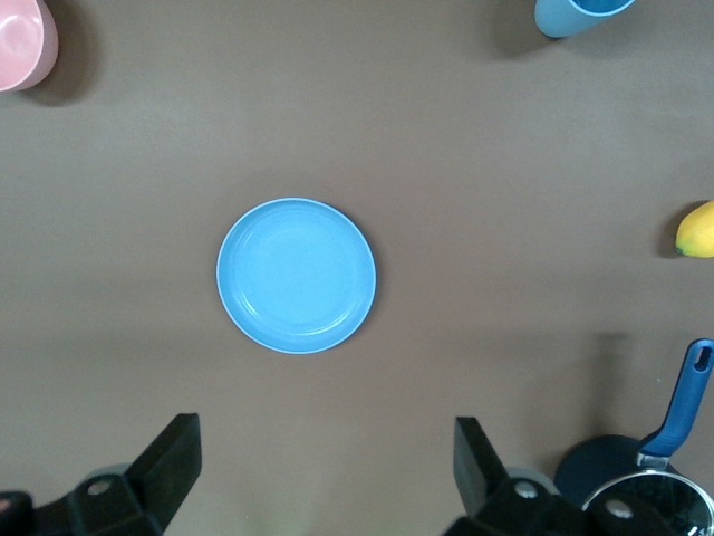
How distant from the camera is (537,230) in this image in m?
0.54

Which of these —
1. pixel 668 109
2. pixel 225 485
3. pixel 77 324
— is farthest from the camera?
pixel 225 485

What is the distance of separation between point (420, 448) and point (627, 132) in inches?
19.08

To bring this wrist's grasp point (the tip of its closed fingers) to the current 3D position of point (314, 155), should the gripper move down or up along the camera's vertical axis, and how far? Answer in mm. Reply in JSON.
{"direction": "up", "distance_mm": 199}

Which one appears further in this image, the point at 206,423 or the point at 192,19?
the point at 206,423

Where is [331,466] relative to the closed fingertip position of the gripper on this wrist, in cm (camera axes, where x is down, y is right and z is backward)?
(22.2, -2.9, -45.4)

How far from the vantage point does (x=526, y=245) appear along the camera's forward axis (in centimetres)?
53.9

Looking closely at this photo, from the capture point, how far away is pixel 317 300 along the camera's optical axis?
1.840 feet

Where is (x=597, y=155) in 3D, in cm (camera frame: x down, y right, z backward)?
(-13.7, 28.5, -51.3)

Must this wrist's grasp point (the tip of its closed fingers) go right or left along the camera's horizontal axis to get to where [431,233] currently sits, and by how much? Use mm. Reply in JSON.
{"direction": "right", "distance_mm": 100}

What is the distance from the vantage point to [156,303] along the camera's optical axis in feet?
1.89

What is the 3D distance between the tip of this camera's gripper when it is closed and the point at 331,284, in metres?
0.40

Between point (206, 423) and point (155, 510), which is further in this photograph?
point (206, 423)

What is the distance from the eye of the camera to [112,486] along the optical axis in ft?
0.35

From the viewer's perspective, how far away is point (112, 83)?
1.705 feet

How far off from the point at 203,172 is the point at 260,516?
1.650 ft

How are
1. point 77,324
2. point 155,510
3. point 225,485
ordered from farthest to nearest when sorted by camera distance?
point 225,485 → point 77,324 → point 155,510

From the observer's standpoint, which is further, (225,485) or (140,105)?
(225,485)

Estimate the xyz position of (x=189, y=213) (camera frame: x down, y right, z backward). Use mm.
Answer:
(-71, -218, -549)

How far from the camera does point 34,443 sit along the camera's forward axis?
2.065ft

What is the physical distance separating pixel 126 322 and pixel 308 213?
29.4 cm

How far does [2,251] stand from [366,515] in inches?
24.54

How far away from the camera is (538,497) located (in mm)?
101

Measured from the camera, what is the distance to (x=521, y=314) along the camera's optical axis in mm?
558

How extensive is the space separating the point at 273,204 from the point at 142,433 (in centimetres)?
38.9

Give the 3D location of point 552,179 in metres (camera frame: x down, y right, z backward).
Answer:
(-0.110, 0.234, -0.521)
